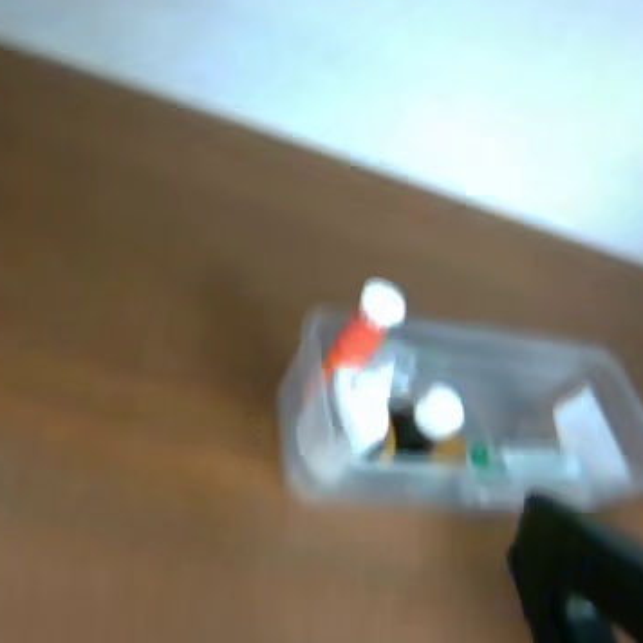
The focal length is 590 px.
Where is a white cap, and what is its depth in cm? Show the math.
Location: (382, 300)
Opposite edges: (360, 303), (405, 303)
Size in pixels = 405 - 360 = 45 px
Physical size ~ 3.5 cm
Depth = focal length * physical size / size in pixels = 590 * 3.5 / 45 = 45.9 cm
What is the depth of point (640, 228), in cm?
83.7
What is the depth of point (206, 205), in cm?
65.0
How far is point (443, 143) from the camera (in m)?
0.769
